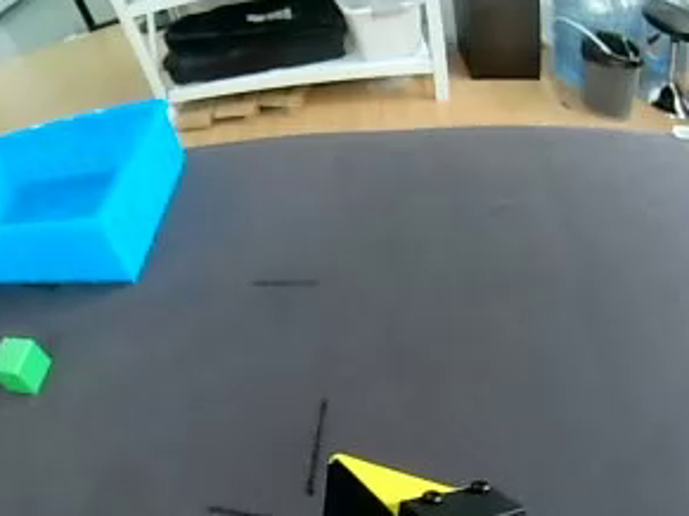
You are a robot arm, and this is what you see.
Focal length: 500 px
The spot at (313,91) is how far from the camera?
195.5 cm
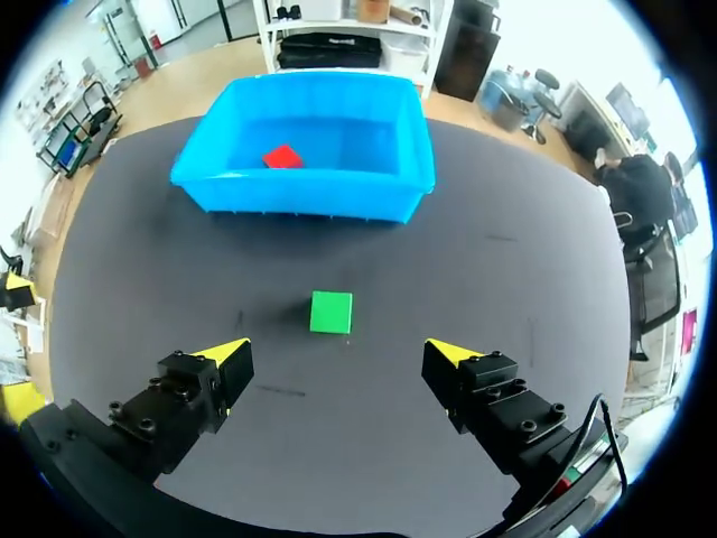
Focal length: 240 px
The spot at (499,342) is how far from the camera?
19.0 cm
